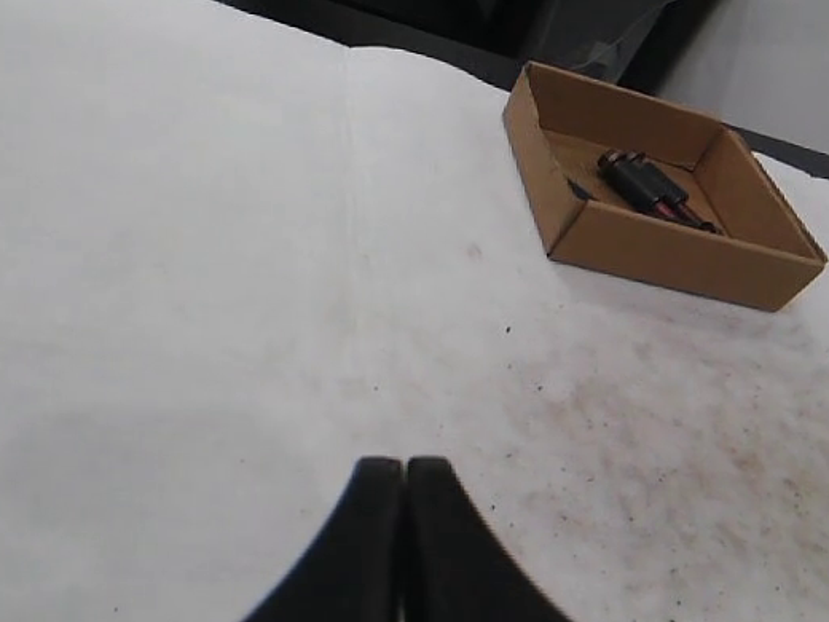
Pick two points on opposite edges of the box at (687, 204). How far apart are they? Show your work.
Actual size ≈ 17.9 cm
Opposite edges: (514, 151), (814, 243)
Apparent size = √((814 - 514)² + (243 - 151)²) = 314 px
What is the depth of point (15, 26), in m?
0.40
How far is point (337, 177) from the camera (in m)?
0.40
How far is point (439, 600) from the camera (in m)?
0.08
